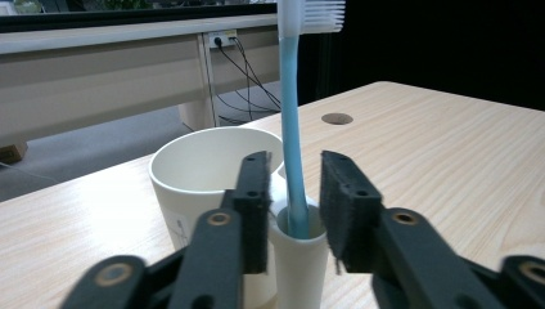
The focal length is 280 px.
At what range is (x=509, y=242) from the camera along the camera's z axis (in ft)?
0.654

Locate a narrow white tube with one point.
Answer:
(298,258)

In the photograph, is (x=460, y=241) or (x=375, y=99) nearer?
(x=460, y=241)

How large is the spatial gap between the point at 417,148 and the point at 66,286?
398mm

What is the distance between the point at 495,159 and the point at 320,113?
0.253m

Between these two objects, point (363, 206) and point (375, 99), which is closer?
point (363, 206)

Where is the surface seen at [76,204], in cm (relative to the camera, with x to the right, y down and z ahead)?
(-29.8, 7.5, 42.1)

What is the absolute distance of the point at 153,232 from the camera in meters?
0.307

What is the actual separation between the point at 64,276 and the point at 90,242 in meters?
0.045

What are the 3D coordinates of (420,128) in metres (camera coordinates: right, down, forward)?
(0.195, -0.035, 0.365)

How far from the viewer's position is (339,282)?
19.8cm

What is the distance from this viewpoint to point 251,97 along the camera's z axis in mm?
1704

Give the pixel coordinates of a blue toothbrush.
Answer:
[292, 129]

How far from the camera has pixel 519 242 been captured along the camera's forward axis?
7.77 inches

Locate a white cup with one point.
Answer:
[207,169]

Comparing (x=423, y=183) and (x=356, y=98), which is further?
(x=356, y=98)

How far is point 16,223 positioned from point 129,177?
166 millimetres

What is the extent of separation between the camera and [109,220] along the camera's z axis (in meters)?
0.351

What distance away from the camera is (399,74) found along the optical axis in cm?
111.8

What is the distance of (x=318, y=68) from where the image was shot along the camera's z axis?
138.2 centimetres
